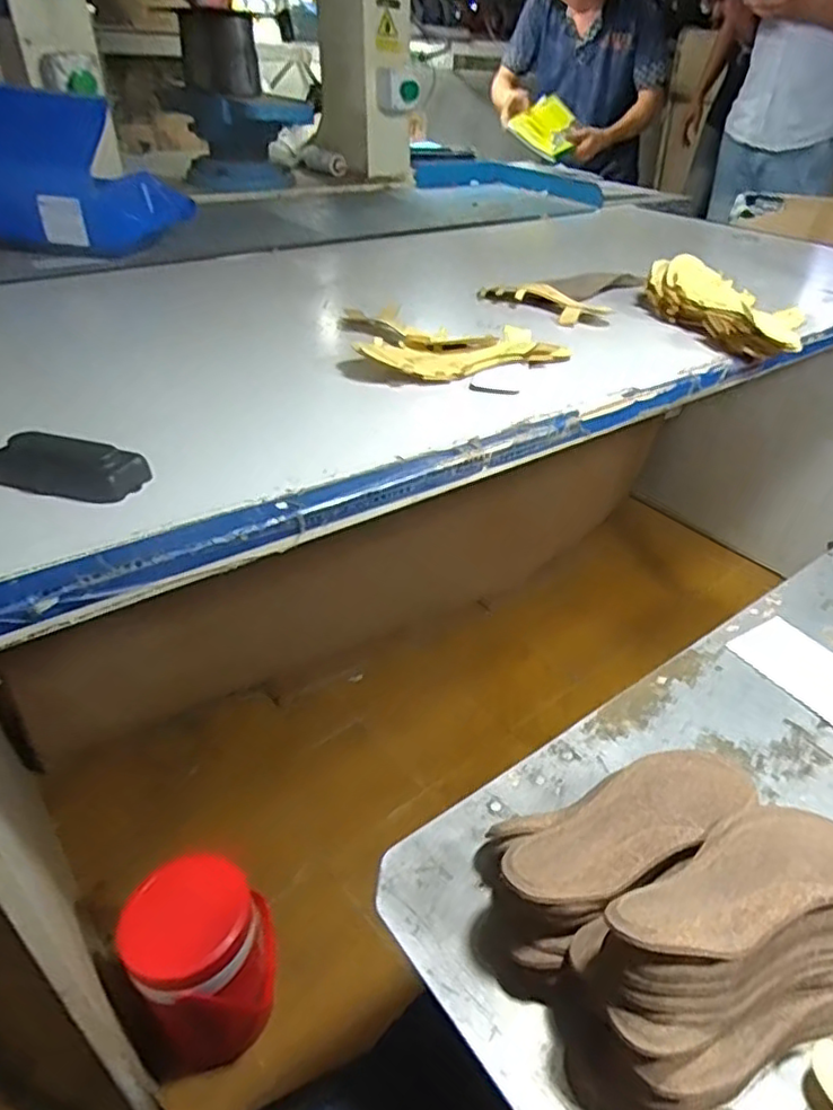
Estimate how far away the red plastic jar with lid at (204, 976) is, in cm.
79.9
